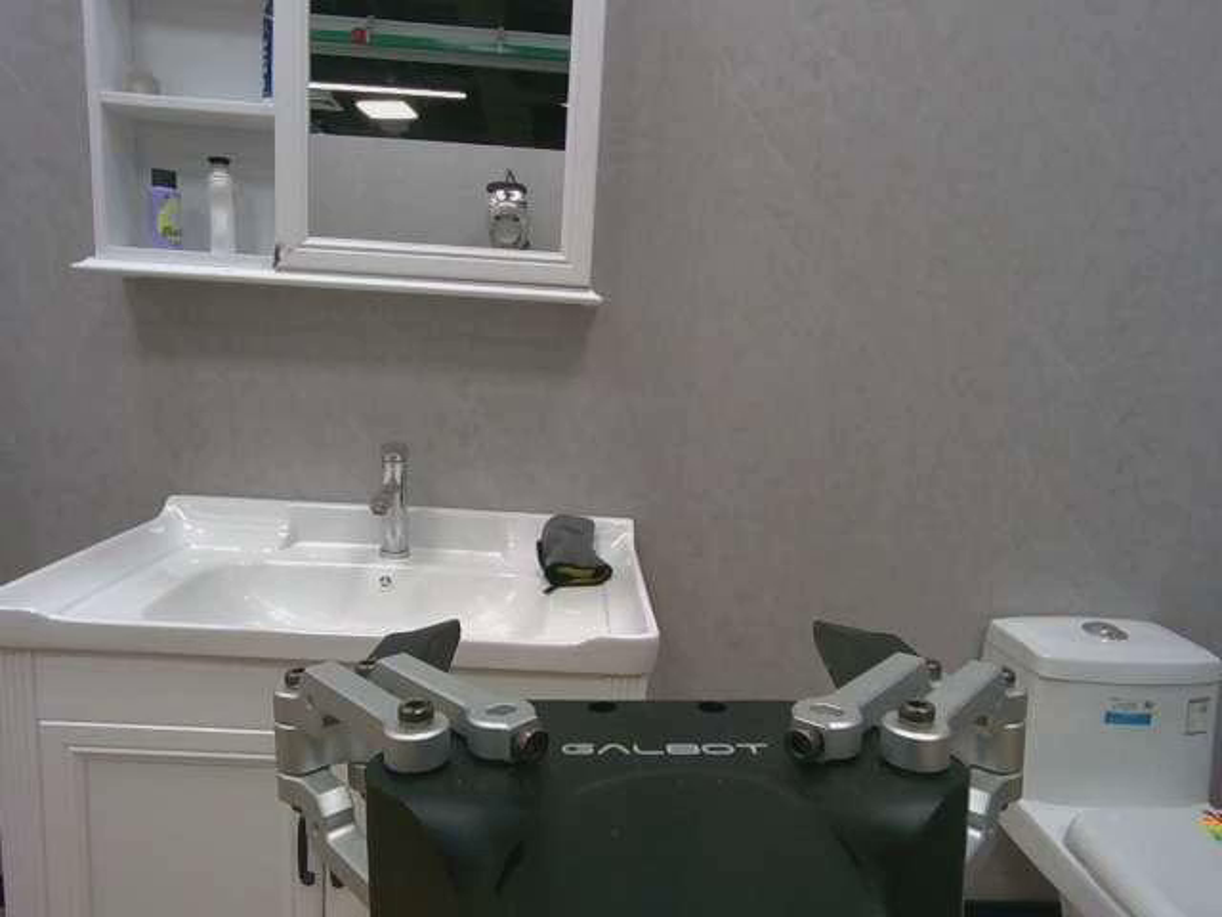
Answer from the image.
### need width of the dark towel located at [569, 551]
It's about 9.5 centimeters across.

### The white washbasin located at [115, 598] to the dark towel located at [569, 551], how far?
Around 61.1 centimeters.

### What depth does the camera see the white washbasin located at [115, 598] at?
I'd estimate 96.0 centimeters.

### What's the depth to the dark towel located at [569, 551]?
114.1 centimeters or so.

